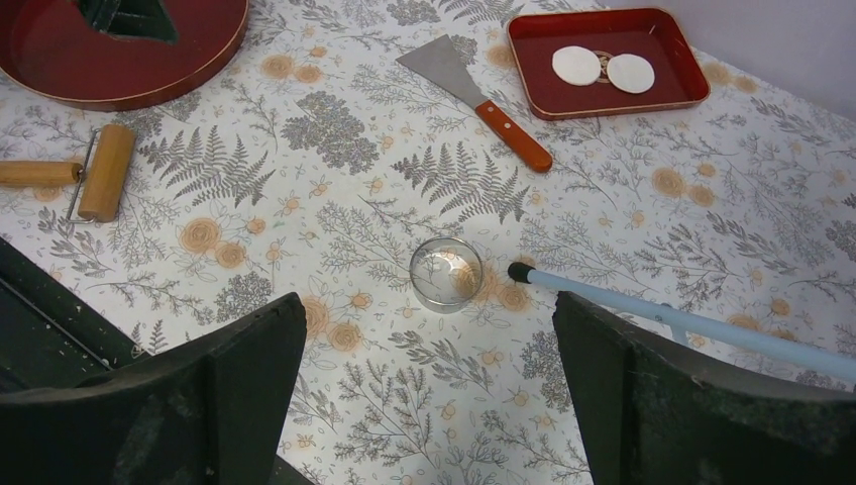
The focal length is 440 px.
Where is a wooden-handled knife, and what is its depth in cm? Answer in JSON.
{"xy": [435, 61], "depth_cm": 56.2}
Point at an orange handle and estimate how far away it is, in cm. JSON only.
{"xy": [518, 140], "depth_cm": 50.0}
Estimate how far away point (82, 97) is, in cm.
50.9
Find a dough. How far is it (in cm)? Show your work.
Pixel: (574, 60)
Edges: (552, 65), (600, 65)
Size in pixels = 600 - 552 = 48 px
Real size ≈ 6.3 cm
Depth = focal length · real size / size in pixels = 440 · 6.3 / 48 = 57.8 cm
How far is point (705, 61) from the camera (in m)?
0.592
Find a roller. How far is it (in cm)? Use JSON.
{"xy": [99, 177], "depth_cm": 44.0}
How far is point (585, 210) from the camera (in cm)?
48.9
